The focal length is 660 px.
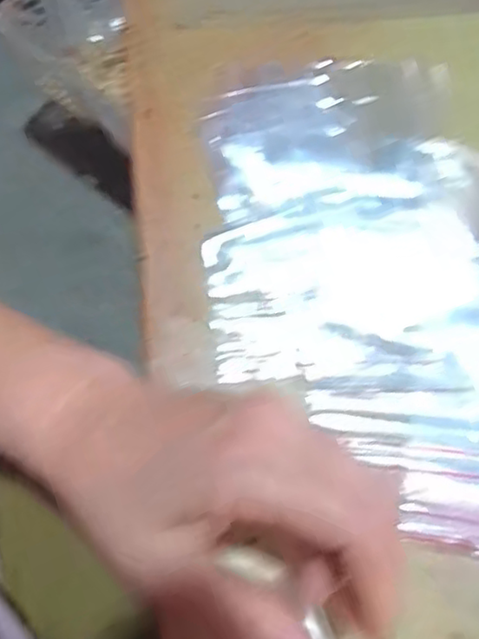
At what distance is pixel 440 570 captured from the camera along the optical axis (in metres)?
0.32

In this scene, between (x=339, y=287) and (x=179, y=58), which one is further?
(x=179, y=58)

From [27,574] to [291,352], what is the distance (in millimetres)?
282

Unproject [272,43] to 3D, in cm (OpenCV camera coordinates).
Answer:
(2.1, -17.7, 40.6)

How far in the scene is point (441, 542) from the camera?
31.7 centimetres

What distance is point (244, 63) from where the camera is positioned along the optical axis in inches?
15.84

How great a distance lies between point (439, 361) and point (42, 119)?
119.2 cm

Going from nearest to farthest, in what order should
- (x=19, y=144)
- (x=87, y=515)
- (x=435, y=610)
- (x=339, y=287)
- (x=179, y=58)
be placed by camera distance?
1. (x=87, y=515)
2. (x=435, y=610)
3. (x=339, y=287)
4. (x=179, y=58)
5. (x=19, y=144)

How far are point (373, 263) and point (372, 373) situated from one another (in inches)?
2.34

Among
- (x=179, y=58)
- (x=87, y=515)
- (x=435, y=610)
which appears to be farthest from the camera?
(x=179, y=58)

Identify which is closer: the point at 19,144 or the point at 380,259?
the point at 380,259

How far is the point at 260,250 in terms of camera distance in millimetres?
358

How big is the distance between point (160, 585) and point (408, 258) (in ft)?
0.68

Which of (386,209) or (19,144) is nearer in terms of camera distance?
(386,209)

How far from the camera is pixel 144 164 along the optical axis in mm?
380

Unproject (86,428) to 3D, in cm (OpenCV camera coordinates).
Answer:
(-5.7, 3.9, 25.8)

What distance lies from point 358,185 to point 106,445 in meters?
0.20

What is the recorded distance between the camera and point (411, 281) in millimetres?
355

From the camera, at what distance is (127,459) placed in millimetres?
243

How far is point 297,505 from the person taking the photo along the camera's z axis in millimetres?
220

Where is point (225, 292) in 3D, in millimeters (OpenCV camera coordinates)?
(-7, -16, 355)

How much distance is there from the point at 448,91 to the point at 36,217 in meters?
1.08

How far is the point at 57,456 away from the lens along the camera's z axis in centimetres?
25.9
